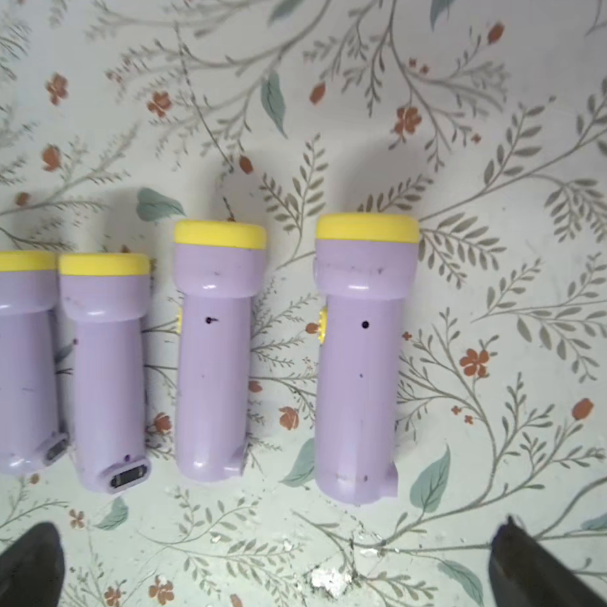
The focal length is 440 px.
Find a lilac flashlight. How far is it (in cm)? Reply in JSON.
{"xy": [102, 281], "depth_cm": 22.1}
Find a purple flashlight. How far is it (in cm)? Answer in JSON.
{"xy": [367, 242], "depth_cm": 18.1}
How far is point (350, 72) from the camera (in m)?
0.221
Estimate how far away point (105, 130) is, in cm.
26.4
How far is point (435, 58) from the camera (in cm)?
21.0
